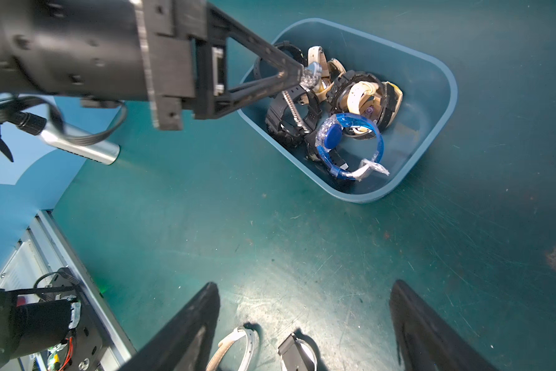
how far forward along the tool axis is the blue-grey storage box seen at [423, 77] relative to the finger tips
In inches, please. Format: JSON
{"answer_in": 7.5}

does the gripper need to shift left to line up with the blue-grey storage box
Format: JSON
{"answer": false}

